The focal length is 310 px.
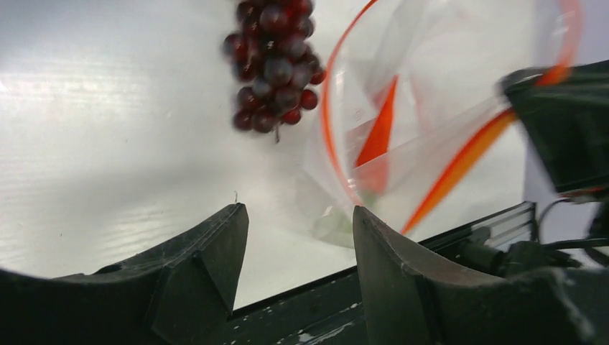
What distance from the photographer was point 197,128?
267 millimetres

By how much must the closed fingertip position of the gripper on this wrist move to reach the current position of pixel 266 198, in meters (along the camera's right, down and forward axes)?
(-0.037, 0.006, 0.161)

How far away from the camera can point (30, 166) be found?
0.207 m

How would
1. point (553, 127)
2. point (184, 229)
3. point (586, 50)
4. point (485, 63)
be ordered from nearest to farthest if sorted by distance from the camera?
point (553, 127)
point (184, 229)
point (485, 63)
point (586, 50)

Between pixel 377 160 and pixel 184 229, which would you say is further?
pixel 377 160

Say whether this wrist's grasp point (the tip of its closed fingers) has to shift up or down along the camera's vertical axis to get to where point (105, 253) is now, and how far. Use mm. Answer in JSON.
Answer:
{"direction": "down", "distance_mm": 43}

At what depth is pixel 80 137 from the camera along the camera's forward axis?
22.1cm

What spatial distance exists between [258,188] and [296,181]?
0.044 metres

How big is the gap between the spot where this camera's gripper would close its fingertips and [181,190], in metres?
0.154

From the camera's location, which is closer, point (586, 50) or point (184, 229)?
point (184, 229)

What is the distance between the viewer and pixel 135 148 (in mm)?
242

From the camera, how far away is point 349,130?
1.189 ft

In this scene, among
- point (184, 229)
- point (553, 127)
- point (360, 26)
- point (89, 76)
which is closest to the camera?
point (553, 127)

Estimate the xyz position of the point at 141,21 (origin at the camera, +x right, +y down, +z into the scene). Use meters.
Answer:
(-0.128, -0.118, 0.236)

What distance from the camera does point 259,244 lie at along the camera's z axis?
12.20 inches

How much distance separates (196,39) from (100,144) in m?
0.113

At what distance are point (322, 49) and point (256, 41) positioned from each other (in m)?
0.105

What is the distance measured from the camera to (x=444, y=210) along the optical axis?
0.493 meters

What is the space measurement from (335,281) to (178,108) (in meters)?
0.256

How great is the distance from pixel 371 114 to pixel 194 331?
33.6 centimetres

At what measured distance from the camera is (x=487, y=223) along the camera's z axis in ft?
1.887

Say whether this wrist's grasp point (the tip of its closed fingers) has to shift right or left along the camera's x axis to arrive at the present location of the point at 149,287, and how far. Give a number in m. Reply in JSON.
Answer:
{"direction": "left", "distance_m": 0.027}

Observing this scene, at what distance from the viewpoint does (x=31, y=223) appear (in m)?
0.211

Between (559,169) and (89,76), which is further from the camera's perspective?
(89,76)

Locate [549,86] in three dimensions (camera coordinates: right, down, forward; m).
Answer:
(0.114, -0.042, 0.146)

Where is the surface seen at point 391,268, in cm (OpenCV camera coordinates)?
(2.1, 2.3, 7.9)
